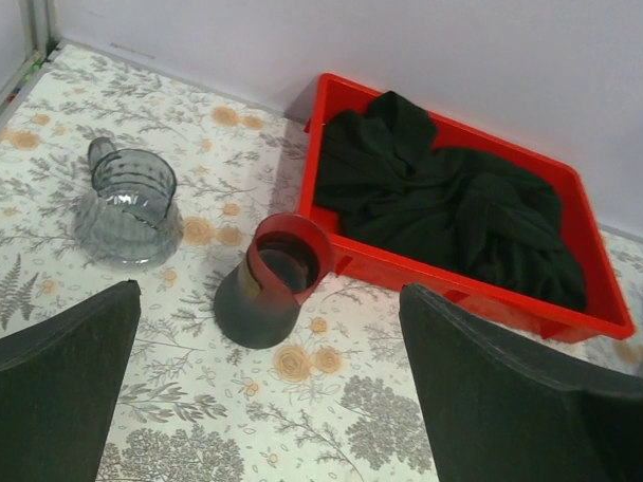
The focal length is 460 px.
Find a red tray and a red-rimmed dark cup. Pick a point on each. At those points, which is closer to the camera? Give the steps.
Red tray: at (369, 264), depth ~ 51.6 cm
Red-rimmed dark cup: at (263, 291), depth ~ 38.6 cm
Comparison: 38.6 < 51.6
Answer: red-rimmed dark cup
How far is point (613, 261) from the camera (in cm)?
73.6
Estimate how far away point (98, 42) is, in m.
0.640
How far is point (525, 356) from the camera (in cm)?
8.5
